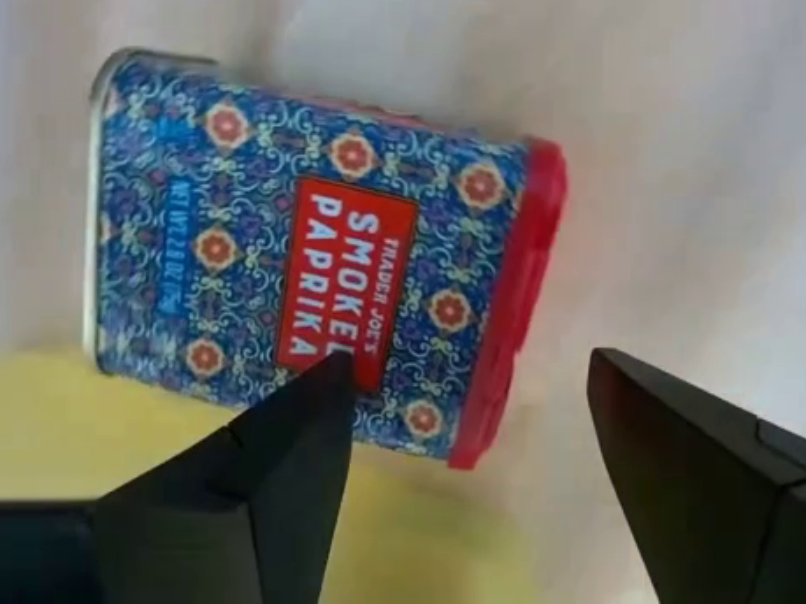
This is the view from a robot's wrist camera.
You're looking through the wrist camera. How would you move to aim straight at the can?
3.0 cm to the left and 3.0 cm up should do it.
